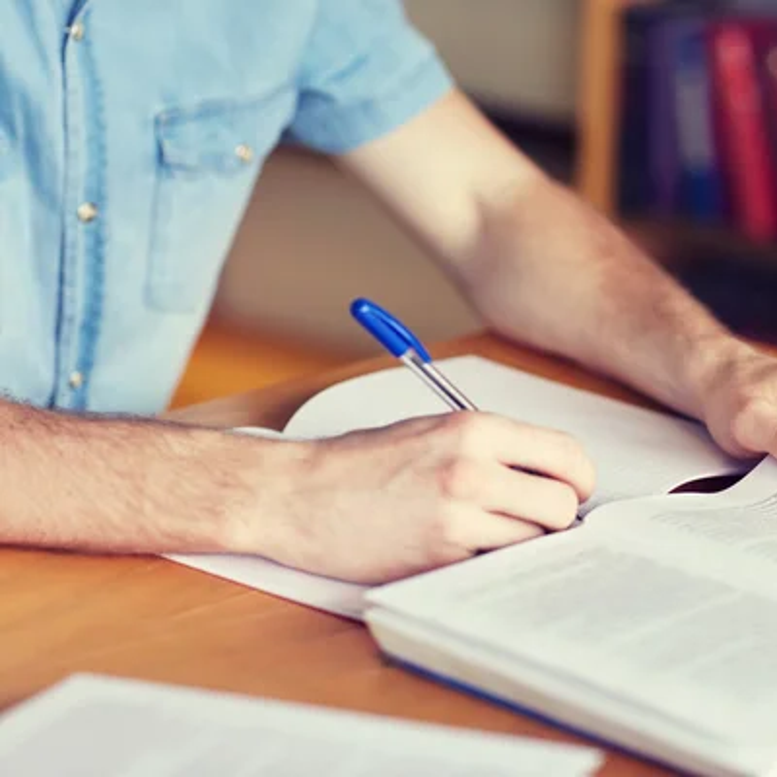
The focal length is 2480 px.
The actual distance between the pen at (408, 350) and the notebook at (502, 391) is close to 9cm.
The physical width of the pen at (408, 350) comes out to 1cm.
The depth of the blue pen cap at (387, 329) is 108cm.
